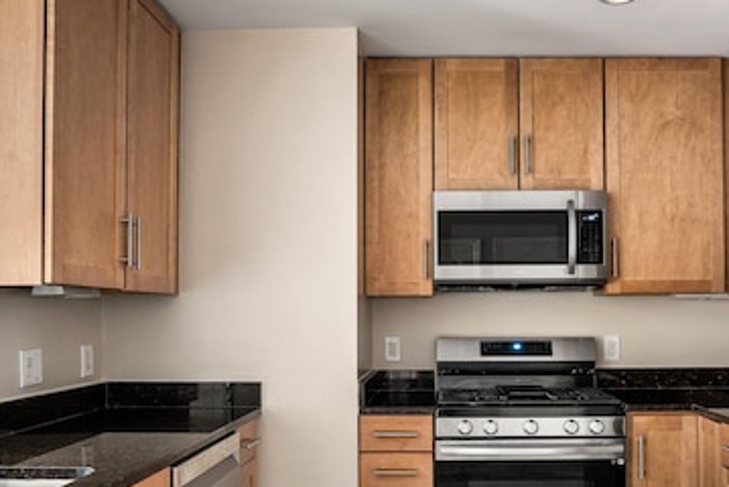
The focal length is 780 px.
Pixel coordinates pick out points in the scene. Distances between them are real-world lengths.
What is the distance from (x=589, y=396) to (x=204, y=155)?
1848 millimetres

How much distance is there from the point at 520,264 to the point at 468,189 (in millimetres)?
402

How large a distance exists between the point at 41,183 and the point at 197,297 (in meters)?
1.08

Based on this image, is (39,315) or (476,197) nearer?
(39,315)

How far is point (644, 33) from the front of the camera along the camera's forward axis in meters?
3.10

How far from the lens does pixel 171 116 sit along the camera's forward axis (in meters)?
3.11

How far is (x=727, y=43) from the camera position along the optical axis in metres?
3.18

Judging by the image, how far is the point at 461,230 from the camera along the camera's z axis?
3322mm

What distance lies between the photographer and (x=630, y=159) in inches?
131

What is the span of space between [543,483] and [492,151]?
1.42 metres

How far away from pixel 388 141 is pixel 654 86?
119 cm

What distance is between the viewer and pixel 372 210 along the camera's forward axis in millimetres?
3415

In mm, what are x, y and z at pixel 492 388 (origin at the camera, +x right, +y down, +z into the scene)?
(577, 653, 3422)

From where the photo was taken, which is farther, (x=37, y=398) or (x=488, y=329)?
(x=488, y=329)

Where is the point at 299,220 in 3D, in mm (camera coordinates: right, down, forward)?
(-247, -88, 3118)

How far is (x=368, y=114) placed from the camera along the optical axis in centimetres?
344

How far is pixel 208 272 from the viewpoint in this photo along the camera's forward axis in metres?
3.16

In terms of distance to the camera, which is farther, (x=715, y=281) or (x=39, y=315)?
(x=715, y=281)

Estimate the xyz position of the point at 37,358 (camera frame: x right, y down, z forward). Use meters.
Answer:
(-1.08, 0.39, 2.71)

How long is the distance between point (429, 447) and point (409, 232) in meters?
0.93

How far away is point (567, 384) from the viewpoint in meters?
3.47
